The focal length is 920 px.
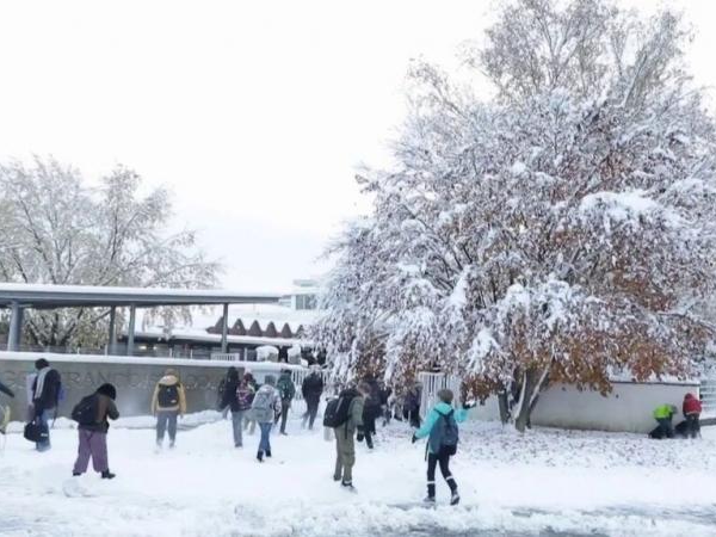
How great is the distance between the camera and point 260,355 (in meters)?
33.3

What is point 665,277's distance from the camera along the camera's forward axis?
891 inches

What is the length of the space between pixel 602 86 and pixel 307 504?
2124cm

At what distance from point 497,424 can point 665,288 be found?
237 inches

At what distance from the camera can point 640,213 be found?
2075 cm

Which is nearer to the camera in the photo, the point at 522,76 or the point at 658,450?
the point at 658,450

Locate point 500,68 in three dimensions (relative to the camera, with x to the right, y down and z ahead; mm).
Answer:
(4591, -6438, 29710)

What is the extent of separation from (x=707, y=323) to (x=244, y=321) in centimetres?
4148

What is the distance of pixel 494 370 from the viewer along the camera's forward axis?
20.8 meters

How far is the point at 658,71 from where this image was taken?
29891 millimetres

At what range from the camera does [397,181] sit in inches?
947

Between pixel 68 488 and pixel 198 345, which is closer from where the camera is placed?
pixel 68 488

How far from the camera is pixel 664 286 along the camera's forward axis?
2330 centimetres

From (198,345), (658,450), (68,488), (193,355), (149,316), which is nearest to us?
(68,488)

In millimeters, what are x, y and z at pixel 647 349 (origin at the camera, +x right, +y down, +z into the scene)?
(6720, 1872, 21507)

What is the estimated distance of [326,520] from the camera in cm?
1121

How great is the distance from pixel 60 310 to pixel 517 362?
22118mm

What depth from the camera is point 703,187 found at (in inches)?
881

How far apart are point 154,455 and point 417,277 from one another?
7.88 m

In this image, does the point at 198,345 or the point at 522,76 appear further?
the point at 198,345

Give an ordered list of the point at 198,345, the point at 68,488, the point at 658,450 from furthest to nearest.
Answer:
the point at 198,345 > the point at 658,450 > the point at 68,488

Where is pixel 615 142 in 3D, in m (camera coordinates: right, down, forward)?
(6.28, -3.08, 22.61)

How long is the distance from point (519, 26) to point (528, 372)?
11709 millimetres
